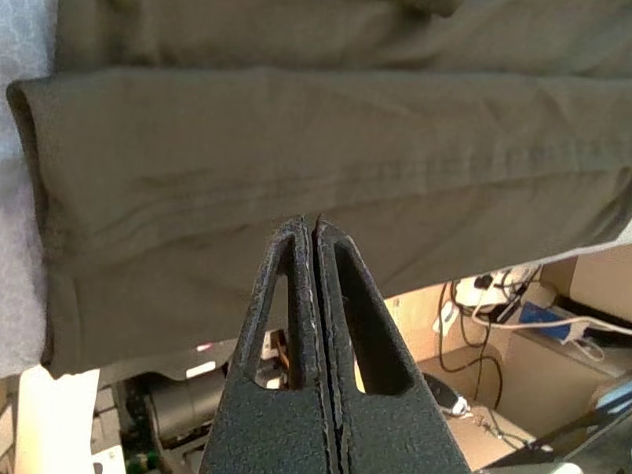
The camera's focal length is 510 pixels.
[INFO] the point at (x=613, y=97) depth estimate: 0.38 meters
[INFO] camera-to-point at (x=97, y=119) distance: 0.16 meters
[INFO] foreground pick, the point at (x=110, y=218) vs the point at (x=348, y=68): the point at (x=110, y=218)
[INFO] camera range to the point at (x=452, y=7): 0.25 meters
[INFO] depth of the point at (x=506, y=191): 0.36 meters
